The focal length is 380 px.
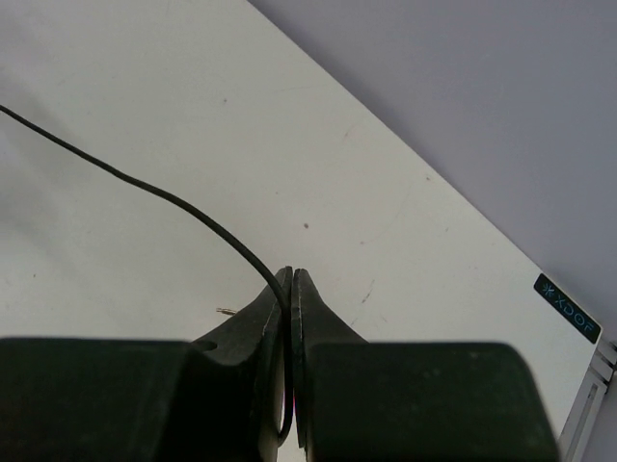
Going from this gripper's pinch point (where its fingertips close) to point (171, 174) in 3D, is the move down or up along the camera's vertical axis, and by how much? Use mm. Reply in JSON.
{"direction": "up", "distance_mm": 90}

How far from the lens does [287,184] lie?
18.91 inches

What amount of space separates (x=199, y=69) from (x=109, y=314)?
0.345 m

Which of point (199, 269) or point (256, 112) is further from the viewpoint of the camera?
point (256, 112)

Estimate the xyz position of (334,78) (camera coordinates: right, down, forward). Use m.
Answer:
(0.039, -0.244, 0.579)

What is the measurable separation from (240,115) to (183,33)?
0.531 ft

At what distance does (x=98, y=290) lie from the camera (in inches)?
14.74

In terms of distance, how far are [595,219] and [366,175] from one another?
279 millimetres

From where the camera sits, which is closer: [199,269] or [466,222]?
[199,269]

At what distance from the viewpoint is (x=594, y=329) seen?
0.516 meters

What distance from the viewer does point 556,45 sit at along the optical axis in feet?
1.205

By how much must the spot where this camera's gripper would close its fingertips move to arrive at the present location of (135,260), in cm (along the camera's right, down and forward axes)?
(-17.6, 0.8, 24.6)

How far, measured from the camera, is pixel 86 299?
36.8 cm

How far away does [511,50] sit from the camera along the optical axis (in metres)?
0.397

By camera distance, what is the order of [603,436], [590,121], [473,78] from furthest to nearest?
[603,436] > [473,78] > [590,121]

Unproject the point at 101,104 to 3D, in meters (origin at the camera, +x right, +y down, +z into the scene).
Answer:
(-0.254, -0.163, 0.459)

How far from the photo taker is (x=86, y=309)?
14.36 inches

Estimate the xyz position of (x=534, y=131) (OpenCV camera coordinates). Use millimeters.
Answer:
(260, -122, 431)

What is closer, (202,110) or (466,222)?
(202,110)

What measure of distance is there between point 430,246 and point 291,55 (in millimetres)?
354

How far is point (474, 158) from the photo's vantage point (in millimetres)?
506

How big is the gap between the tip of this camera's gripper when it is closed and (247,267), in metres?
0.281

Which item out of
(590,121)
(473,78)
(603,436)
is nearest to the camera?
(590,121)

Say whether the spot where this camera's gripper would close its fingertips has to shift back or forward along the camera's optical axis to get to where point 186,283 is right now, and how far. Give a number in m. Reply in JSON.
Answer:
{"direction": "forward", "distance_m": 0.250}

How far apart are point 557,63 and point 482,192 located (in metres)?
0.190

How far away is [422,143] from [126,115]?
40.1 centimetres

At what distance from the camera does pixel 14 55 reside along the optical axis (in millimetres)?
455
